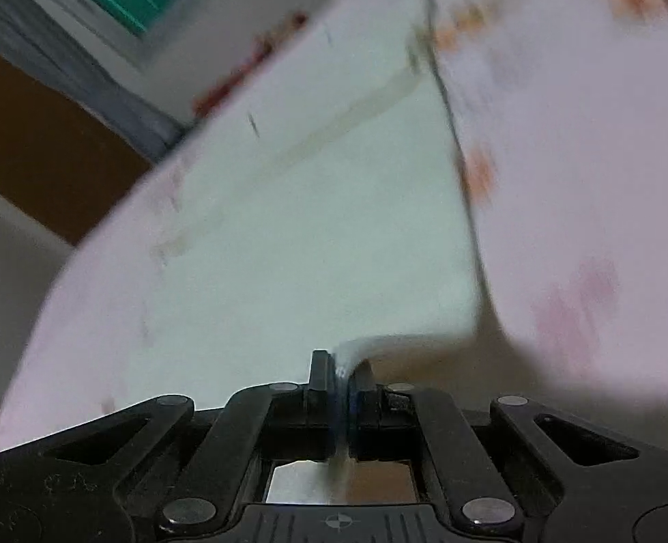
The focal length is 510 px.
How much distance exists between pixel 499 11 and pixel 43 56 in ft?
7.026

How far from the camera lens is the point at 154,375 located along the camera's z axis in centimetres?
46.6

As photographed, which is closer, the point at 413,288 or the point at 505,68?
the point at 413,288

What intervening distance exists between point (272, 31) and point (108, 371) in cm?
181.5

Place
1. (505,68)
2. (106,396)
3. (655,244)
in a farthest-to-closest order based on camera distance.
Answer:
1. (106,396)
2. (505,68)
3. (655,244)

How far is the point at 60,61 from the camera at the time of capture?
72.97 inches

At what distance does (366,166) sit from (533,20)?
0.175 meters

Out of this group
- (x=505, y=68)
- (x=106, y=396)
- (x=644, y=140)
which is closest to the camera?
(x=644, y=140)

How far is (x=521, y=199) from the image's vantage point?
0.256 m

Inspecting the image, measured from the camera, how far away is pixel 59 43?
1.833 meters

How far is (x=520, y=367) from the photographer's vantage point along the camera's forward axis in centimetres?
20.8

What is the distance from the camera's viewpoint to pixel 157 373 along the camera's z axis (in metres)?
0.465

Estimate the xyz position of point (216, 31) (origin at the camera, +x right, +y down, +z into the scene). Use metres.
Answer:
(-0.511, -1.026, 1.979)

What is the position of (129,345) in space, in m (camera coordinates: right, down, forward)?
(-0.238, 0.089, 0.557)

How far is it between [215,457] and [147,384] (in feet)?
1.425

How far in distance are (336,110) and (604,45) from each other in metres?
0.282

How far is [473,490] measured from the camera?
0.207 ft

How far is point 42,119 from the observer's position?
7.086 ft

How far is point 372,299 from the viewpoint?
0.301 metres

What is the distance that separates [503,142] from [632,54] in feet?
0.326

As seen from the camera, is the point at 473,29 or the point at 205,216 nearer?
the point at 473,29

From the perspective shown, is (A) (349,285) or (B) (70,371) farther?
(B) (70,371)

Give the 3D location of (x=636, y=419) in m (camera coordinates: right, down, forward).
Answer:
(0.111, 0.056, 0.158)
